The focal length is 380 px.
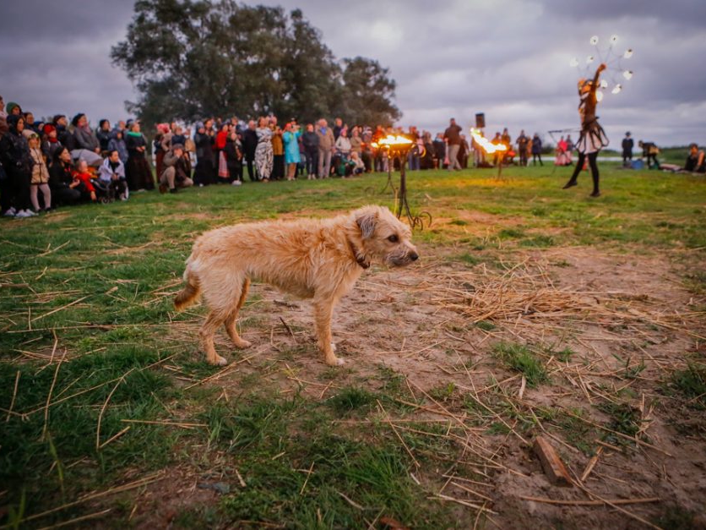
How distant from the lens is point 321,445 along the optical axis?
8.47 ft

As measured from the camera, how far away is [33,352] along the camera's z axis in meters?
3.73

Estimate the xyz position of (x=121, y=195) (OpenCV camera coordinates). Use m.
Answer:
(-9.32, -2.79, 15.24)

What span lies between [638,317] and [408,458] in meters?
3.68

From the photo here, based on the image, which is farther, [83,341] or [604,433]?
[83,341]

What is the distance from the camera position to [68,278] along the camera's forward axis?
5724mm

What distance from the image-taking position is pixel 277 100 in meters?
41.0

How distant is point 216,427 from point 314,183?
1791 centimetres

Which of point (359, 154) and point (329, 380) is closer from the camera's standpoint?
point (329, 380)

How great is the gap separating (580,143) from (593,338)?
35.3 feet

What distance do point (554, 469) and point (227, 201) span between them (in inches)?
503

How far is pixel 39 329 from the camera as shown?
4124 mm

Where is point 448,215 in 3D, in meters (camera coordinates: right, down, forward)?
(2.71, -1.42, 10.84)

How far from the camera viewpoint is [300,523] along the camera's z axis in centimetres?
205

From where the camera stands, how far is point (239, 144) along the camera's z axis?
21140 millimetres

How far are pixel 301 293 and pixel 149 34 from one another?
42484 mm

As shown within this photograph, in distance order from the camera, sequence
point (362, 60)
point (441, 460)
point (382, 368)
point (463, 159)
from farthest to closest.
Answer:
point (362, 60) > point (463, 159) > point (382, 368) > point (441, 460)

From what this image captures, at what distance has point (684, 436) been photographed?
2.73 meters

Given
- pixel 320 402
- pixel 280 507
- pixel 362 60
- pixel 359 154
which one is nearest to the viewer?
pixel 280 507

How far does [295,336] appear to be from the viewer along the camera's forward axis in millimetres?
4381

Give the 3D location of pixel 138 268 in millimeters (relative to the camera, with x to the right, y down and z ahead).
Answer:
(-3460, 54, 6101)

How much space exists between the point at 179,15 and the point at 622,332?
46229mm

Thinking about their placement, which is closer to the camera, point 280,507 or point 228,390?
point 280,507
